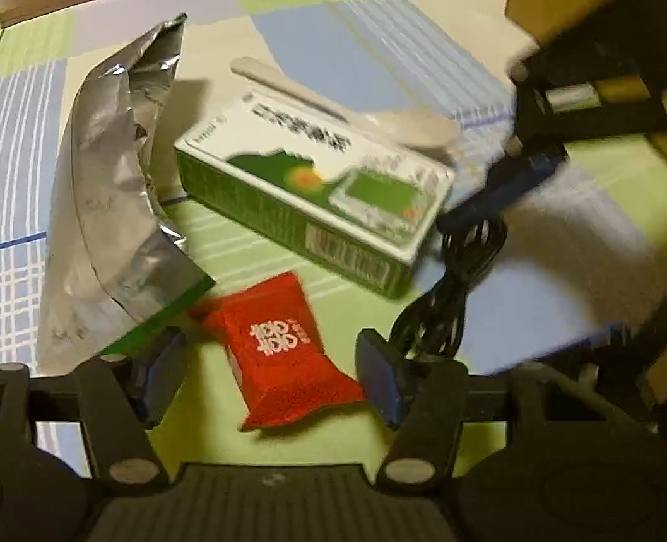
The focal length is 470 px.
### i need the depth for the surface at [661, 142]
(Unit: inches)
10.0 inches

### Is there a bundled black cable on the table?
Yes, a bundled black cable is lying on the table.

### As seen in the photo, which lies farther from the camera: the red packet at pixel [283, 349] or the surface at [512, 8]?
the surface at [512, 8]

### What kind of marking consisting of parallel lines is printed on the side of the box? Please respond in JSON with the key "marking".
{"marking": "barcode"}

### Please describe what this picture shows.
The picture shows a black gripper positioned around a small red packet on a cloth-covered table, with a silver bag, a green and white box, a pale spoon-like utensil and a black cable nearby.

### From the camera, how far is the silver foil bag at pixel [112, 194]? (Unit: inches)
5.4 inches

